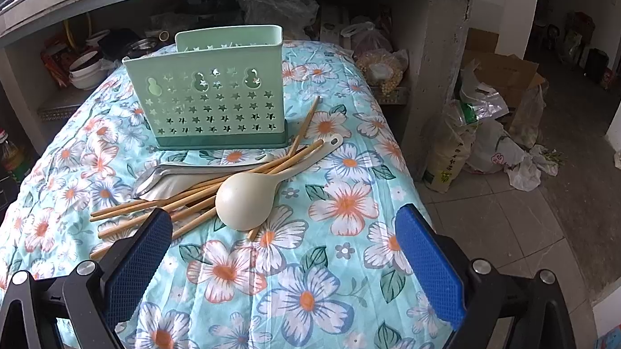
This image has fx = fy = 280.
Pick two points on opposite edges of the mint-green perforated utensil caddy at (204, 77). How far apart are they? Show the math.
Actual size ≈ 15.4 cm
Opposite edges: (202, 29), (207, 148)
Size in pixels = sqrt((207 - 202)^2 + (148 - 29)^2) = 119 px
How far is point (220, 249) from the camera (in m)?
0.242
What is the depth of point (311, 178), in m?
0.305
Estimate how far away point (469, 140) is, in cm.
76.6
